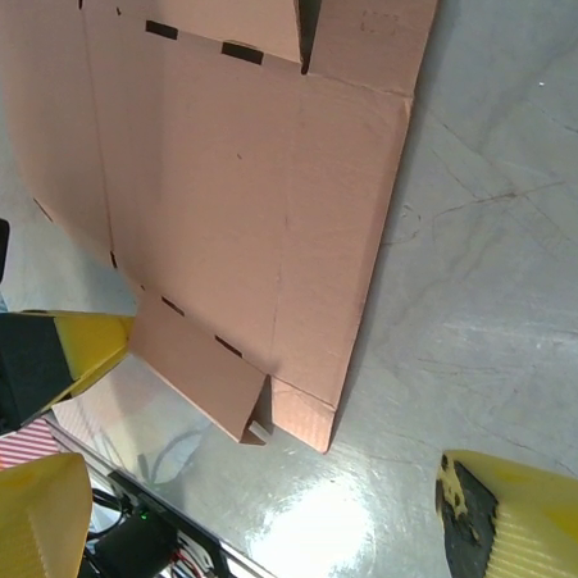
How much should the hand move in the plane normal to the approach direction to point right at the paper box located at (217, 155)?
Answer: 1.8 centimeters to the left, 2.8 centimeters up
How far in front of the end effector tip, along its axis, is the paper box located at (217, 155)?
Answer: roughly 15.1 centimeters
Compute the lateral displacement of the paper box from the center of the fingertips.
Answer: 1.8 centimeters to the left
